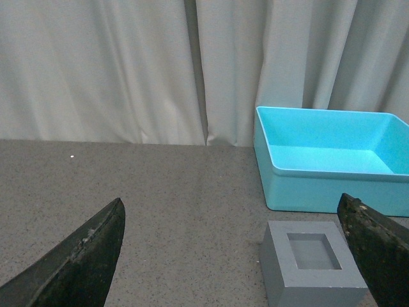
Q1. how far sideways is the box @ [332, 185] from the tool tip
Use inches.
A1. Right 8 in.

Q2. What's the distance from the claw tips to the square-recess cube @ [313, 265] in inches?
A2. 10 in.

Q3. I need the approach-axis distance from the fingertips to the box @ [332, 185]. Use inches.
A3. 10 in.

